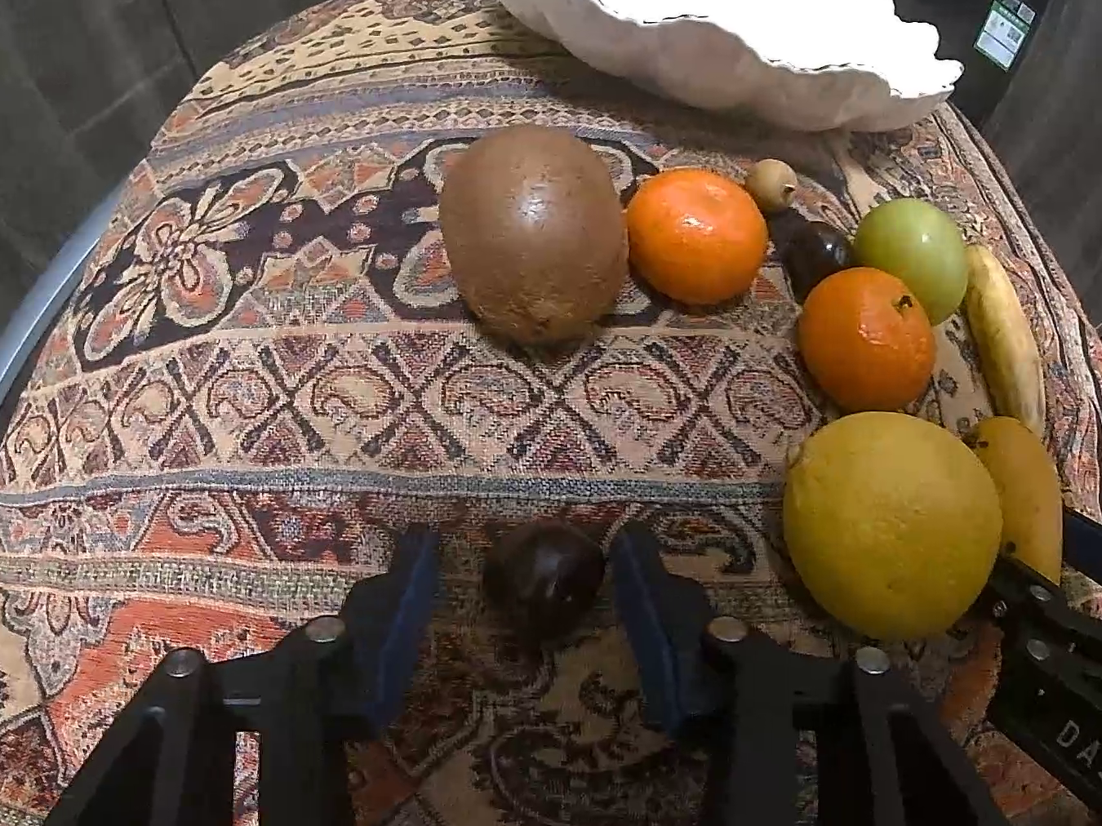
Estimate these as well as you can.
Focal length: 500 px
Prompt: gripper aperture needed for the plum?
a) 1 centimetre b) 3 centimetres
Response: b)

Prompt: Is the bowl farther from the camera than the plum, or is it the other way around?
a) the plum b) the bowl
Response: b)

